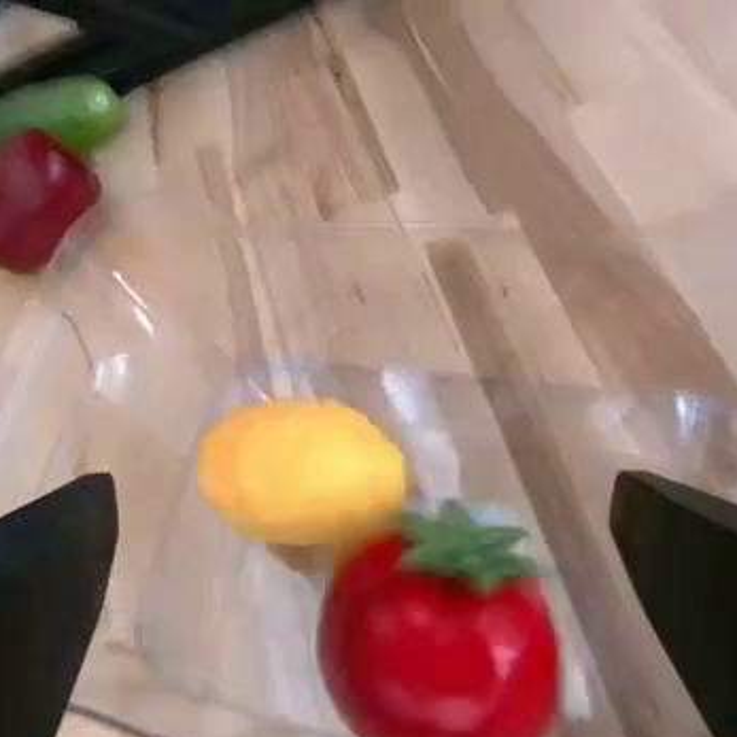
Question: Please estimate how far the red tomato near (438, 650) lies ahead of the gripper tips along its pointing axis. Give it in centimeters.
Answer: About 4.7 cm.

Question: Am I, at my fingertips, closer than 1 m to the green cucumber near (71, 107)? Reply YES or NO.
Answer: YES

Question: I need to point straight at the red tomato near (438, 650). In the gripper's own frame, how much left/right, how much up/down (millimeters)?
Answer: Shift 22 mm right and 71 mm down.

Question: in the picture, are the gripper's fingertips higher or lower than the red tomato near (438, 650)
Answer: The gripper's fingertips are higher in the picture.

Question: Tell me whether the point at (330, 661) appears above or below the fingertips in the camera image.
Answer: In the camera image, the point at (330, 661) is below the fingertips.

